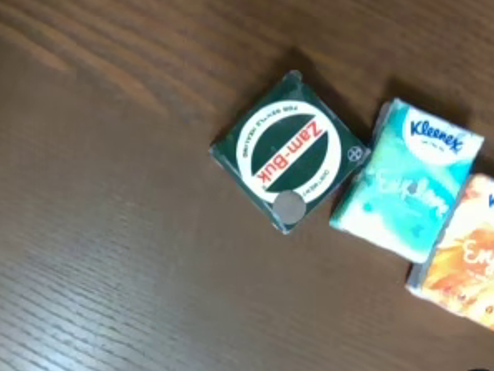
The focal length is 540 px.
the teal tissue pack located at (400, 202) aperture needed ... 5.0 cm
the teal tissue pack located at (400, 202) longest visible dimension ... 7.3 cm
